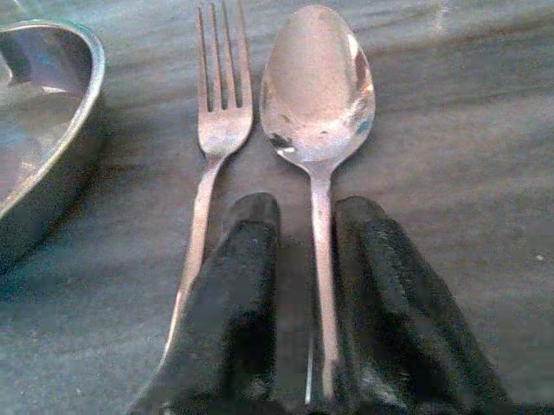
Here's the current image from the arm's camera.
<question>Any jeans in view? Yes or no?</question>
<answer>no</answer>
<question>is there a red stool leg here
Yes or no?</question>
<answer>no</answer>
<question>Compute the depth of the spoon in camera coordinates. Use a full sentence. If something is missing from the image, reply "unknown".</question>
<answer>The distance between the lens and the spoon is 5.0 in.</answer>
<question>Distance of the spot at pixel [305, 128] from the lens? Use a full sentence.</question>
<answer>The camera's distance to the spot at pixel [305, 128] comes out to 4.9 in.</answer>
